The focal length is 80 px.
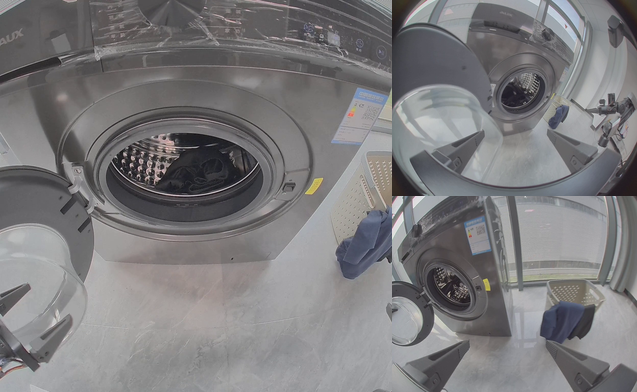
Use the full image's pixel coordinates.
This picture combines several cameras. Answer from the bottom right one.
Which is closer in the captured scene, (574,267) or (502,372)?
(502,372)

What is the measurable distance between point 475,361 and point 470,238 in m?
0.723

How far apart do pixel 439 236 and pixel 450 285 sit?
524mm

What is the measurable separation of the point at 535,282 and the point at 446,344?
1.261 metres

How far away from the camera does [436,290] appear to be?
1.281 ft

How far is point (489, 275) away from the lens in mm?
290

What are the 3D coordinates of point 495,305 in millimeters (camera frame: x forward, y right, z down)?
(381, -89, 53)

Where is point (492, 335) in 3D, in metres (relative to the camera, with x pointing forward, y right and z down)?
(0.589, -0.175, 0.333)

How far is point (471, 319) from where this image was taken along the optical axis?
0.467 meters

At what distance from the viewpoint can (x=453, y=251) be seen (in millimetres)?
226

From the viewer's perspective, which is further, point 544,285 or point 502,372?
point 544,285

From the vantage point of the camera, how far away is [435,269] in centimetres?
32.2

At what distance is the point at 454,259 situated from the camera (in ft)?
0.821

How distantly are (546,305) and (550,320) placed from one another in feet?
0.800

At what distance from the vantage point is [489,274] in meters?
0.288

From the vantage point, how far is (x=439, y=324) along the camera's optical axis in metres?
0.697

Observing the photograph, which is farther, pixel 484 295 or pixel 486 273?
pixel 484 295

